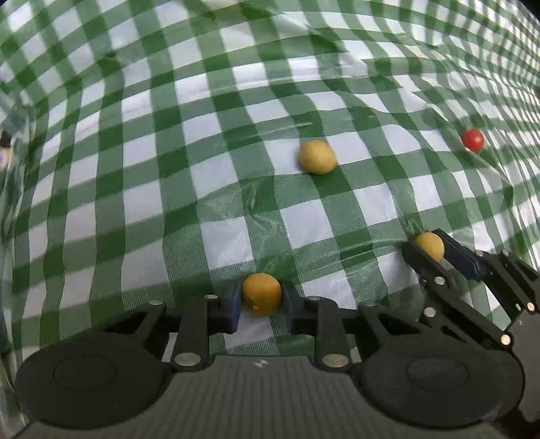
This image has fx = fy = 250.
Operator: Camera-wise, the green-checked plastic-covered table @ (216, 236) or the surface at (253, 19), which is closer?
A: the surface at (253, 19) B: the green-checked plastic-covered table @ (216, 236)
Robot: B: the green-checked plastic-covered table @ (216, 236)
Operator: Is the camera more than 70 mm away from the surface at (364, 308)?
A: Yes B: No
Robot: A: Yes
Operator: Answer this for the image: the surface at (106, 266) closer to the camera than the surface at (261, 131)?
A: No B: Yes
Robot: B: Yes
Operator: What's the front-to-back distance from the surface at (367, 235) to the surface at (465, 149), relative to the camera?
A: 32 mm B: 15 mm C: 7 mm
Robot: A: 32 mm
Operator: Please tell me the depth of the surface at (448, 265) as seen from the camera.
A: 80 mm B: 169 mm
Robot: B: 169 mm
